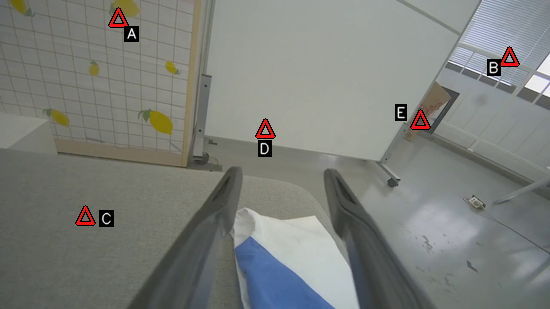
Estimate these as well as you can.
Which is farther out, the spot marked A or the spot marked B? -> the spot marked B
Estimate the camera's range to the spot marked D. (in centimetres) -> around 110 centimeters
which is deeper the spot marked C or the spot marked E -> the spot marked E
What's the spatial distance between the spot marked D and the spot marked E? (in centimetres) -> around 203 centimeters
